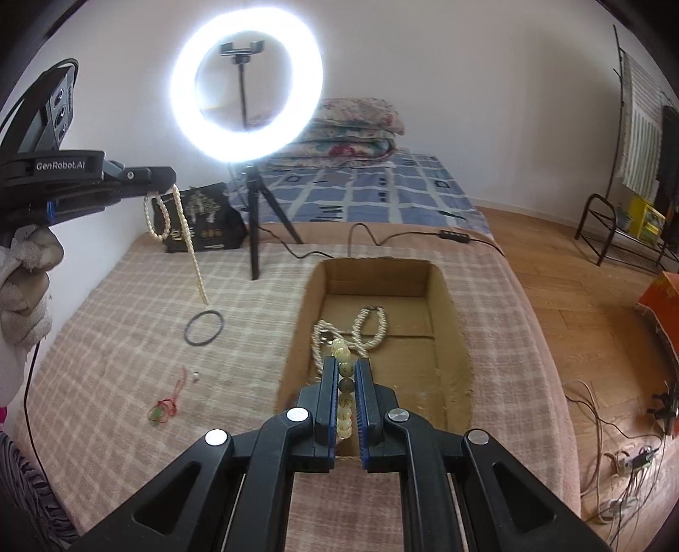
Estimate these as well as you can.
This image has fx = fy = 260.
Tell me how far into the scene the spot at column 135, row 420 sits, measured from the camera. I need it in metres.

0.237 metres

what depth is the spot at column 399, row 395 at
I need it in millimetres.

266 millimetres

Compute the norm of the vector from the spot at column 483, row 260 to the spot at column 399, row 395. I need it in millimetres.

337 millimetres

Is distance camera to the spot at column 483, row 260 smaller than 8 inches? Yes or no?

no

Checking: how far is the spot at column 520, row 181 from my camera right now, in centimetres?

131.9 centimetres

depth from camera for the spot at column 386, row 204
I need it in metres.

0.719 metres

